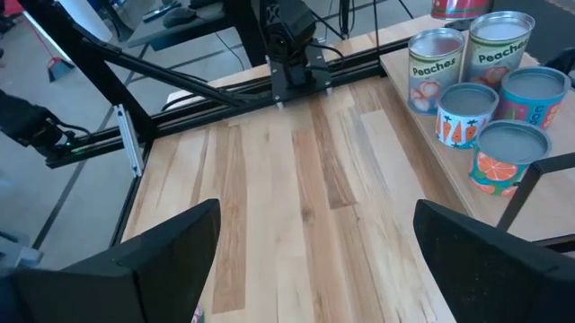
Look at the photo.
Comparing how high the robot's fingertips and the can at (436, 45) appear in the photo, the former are lower.
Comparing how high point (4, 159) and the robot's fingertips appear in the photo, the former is higher.
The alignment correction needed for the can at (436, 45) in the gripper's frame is 18 cm to the right and 7 cm up.
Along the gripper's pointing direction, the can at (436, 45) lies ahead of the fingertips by 31 cm.
